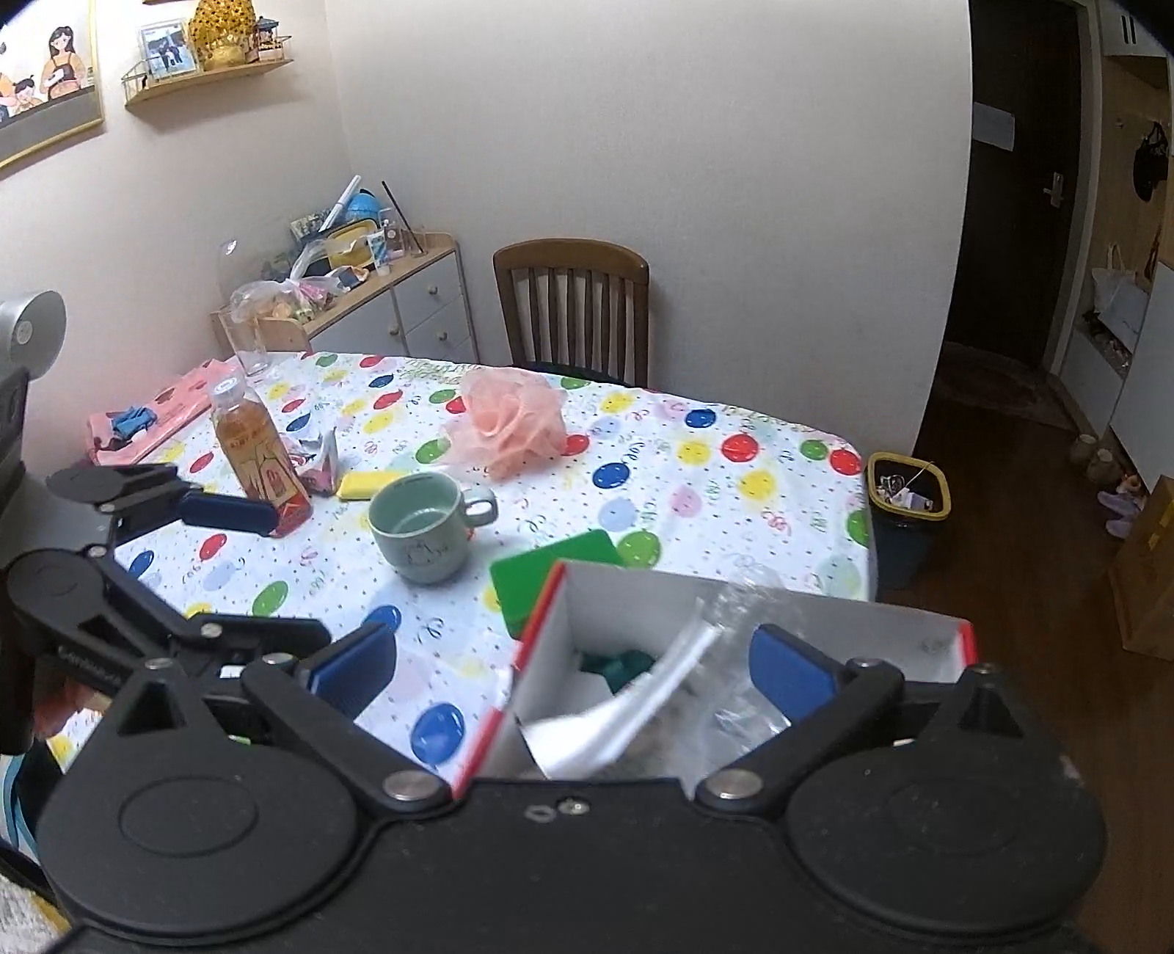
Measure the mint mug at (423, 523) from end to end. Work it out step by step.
True size ≈ 9.5 cm
Edge pixels: (392, 566), (455, 481)
Size in the image = √((455 - 392)² + (566 - 481)²) = 106 px
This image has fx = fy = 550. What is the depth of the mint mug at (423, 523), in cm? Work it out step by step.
Distance = focal length × true size / size in the image = 550 × 9.5 / 106 = 49.3 cm
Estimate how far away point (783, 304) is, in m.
1.173
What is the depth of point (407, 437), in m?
0.679
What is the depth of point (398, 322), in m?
1.229
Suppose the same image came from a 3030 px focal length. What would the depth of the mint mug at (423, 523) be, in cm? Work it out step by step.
Distance = focal length × true size / size in the image = 3030 × 9.5 / 106 = 271.6 cm
